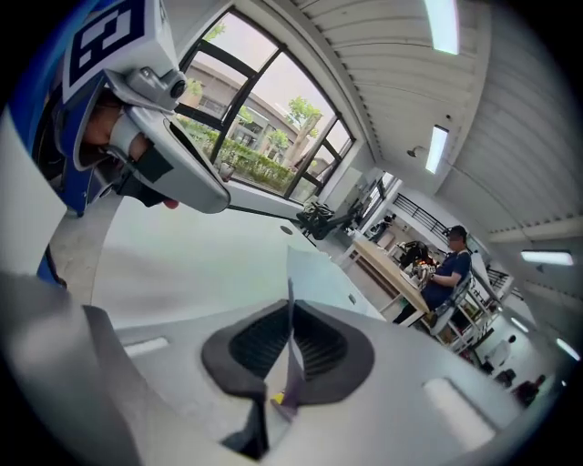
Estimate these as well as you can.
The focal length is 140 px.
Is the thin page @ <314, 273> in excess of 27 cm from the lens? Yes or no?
yes
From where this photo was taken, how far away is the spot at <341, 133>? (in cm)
259 cm.
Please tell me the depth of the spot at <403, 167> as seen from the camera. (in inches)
Maybe 116 in.
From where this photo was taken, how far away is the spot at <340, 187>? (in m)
Close to 3.05 m.
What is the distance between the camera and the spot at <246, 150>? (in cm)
Somewhere near 187 cm.
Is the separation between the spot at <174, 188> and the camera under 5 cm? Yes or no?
no
